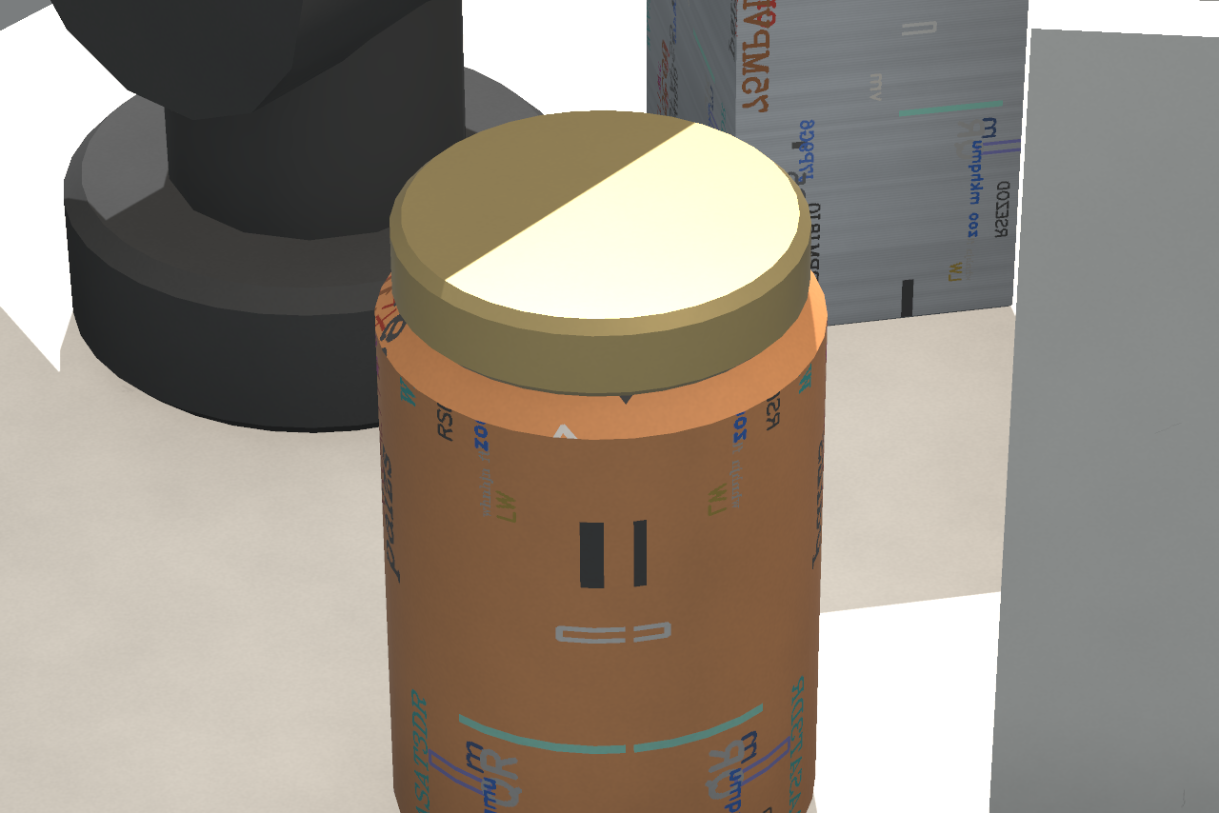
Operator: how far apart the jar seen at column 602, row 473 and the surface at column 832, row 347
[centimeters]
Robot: 21.7
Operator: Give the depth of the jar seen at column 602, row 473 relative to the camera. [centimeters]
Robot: 74.0
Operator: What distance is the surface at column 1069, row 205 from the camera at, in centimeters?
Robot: 73.3
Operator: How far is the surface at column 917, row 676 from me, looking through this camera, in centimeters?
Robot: 85.6
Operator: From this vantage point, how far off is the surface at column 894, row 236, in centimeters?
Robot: 94.6
